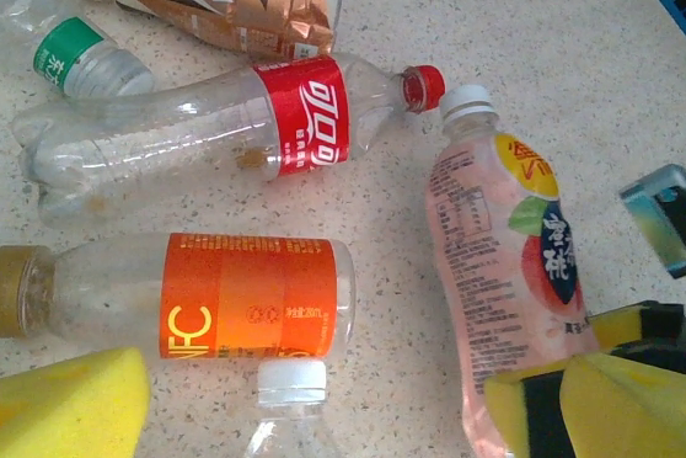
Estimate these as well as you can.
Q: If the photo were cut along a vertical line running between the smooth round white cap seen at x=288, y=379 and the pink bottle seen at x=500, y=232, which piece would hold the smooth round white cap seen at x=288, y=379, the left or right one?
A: left
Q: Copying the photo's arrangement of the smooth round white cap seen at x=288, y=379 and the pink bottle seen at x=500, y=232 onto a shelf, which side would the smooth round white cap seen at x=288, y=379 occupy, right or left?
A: left
